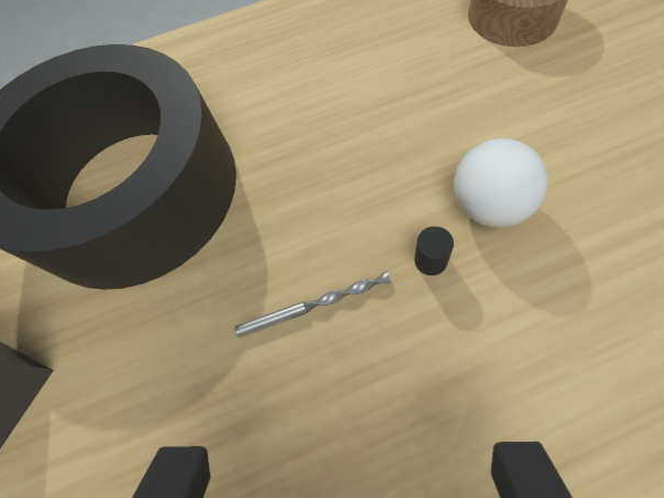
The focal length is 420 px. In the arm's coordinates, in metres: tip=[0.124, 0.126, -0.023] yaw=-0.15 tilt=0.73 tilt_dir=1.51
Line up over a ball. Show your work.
Ball: at (500, 183)
Where the gripper would land if lowered straight down: (361, 451)
Error right in the picture ~ 0.062 m
Error up in the picture ~ 0.099 m
Picture right, in the arm's axes = (cos(yaw), sin(yaw)) = (cos(-0.15), sin(-0.15)) = (0.989, -0.149)
Picture up, in the arm's axes = (-sin(yaw), cos(yaw)) = (0.149, 0.989)
Move = error right * picture right + error up * picture up = 0.062 * (0.989, -0.149) + 0.099 * (0.149, 0.989) = (0.076, 0.089) m
Target = tip + move = (0.124, 0.126) + (0.076, 0.089) = (0.200, 0.215) m
Distance to move = sqrt(0.076**2 + 0.089**2) = 0.117 m
Lined up already (within 0.02 m)? 0.117 >= 0.02, so no
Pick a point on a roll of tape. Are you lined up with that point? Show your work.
Roll of tape: at (80, 126)
Where the gripper would land if lowered straight down: (361, 451)
Error right in the picture ~ -0.147 m
Error up in the picture ~ 0.157 m
Picture right, in the arm's axes = (cos(yaw), sin(yaw)) = (cos(-0.15), sin(-0.15)) = (0.989, -0.149)
Picture up, in the arm's axes = (-sin(yaw), cos(yaw)) = (0.149, 0.989)
Move = error right * picture right + error up * picture up = -0.147 * (0.989, -0.149) + 0.157 * (0.149, 0.989) = (-0.122, 0.177) m
Target = tip + move = (0.124, 0.126) + (-0.122, 0.177) = (0.002, 0.303) m
Distance to move = sqrt((-0.122)**2 + 0.177**2) = 0.215 m
Lined up (within 0.02 m)? 0.215 >= 0.02, so no
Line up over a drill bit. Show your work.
Drill bit: at (305, 307)
Where the gripper would land if lowered straight down: (361, 451)
Error right in the picture ~ -0.024 m
Error up in the picture ~ 0.059 m
Picture right, in the arm's axes = (cos(yaw), sin(yaw)) = (cos(-0.15), sin(-0.15)) = (0.989, -0.149)
Picture up, in the arm's axes = (-sin(yaw), cos(yaw)) = (0.149, 0.989)
Move = error right * picture right + error up * picture up = -0.024 * (0.989, -0.149) + 0.059 * (0.149, 0.989) = (-0.015, 0.062) m
Target = tip + move = (0.124, 0.126) + (-0.015, 0.062) = (0.109, 0.188) m
Distance to move = sqrt((-0.015)**2 + 0.062**2) = 0.064 m
Lined up already (within 0.02 m)? 0.064 >= 0.02, so no
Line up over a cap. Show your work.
Cap: at (433, 250)
Where the gripper would land if lowered straight down: (361, 451)
Error right in the picture ~ 0.033 m
Error up in the picture ~ 0.077 m
Picture right, in the arm's axes = (cos(yaw), sin(yaw)) = (cos(-0.15), sin(-0.15)) = (0.989, -0.149)
Picture up, in the arm's axes = (-sin(yaw), cos(yaw)) = (0.149, 0.989)
Move = error right * picture right + error up * picture up = 0.033 * (0.989, -0.149) + 0.077 * (0.149, 0.989) = (0.044, 0.071) m
Target = tip + move = (0.124, 0.126) + (0.044, 0.071) = (0.168, 0.197) m
Distance to move = sqrt(0.044**2 + 0.071**2) = 0.084 m
Lined up already (within 0.02 m)? 0.084 >= 0.02, so no
